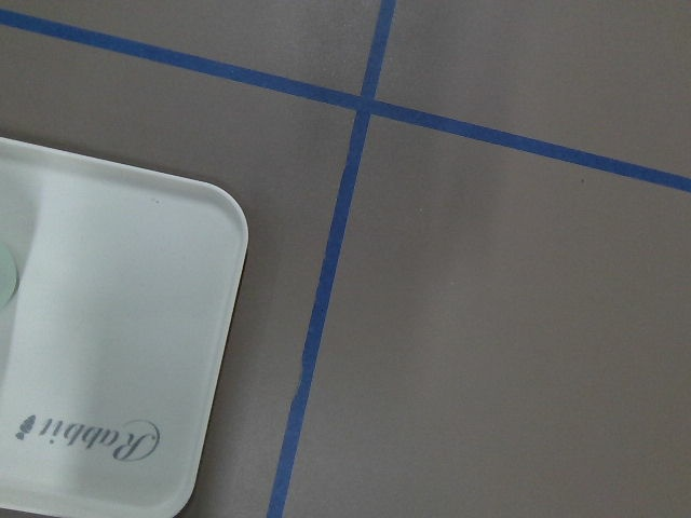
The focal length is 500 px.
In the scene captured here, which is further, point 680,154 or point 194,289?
point 680,154

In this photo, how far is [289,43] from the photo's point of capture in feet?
1.121

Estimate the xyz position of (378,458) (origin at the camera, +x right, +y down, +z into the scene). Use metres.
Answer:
(0.022, 0.137, 0.339)

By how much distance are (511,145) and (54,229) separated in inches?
12.30

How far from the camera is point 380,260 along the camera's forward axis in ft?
1.124

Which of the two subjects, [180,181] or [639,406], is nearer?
[180,181]

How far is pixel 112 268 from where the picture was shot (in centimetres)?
32.3

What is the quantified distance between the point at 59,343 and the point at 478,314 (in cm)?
27.9

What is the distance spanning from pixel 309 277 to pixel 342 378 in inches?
2.83

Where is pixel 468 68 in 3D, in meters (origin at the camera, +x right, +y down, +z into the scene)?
(0.086, -0.133, 0.352)

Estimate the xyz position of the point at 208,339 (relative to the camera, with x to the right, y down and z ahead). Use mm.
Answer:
(-90, 54, 328)

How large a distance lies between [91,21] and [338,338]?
26.9 cm

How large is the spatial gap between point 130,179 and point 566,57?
1.035ft

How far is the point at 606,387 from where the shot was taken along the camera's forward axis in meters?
0.355

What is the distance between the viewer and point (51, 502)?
1.035 feet

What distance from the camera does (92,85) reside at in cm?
32.9

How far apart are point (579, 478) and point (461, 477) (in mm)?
86

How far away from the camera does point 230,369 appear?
33.1cm

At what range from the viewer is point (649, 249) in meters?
0.360

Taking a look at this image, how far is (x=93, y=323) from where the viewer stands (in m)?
0.322

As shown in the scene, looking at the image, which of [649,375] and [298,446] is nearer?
[298,446]
